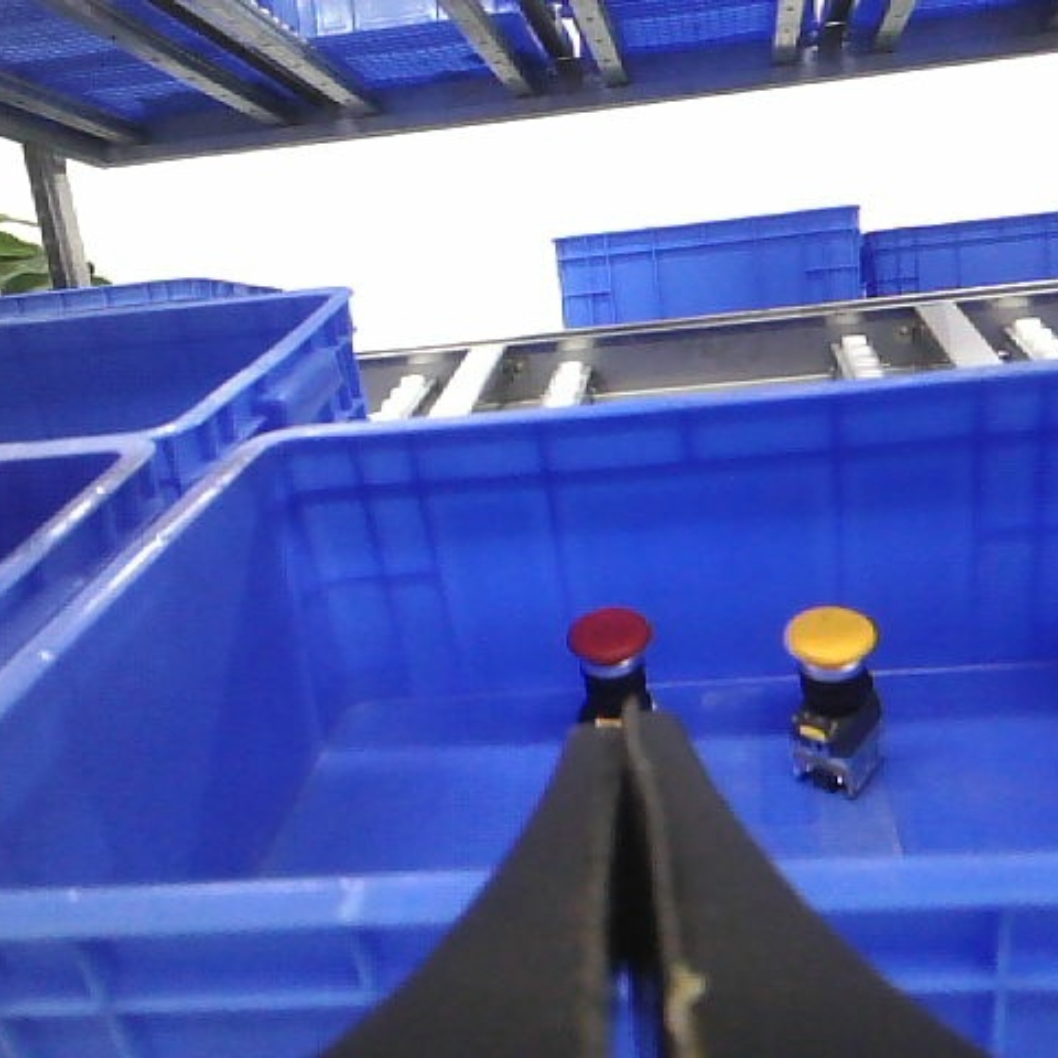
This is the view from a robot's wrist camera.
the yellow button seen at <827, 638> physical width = 3.9 centimetres
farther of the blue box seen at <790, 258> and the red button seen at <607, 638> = The blue box
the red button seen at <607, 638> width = 3.6 centimetres
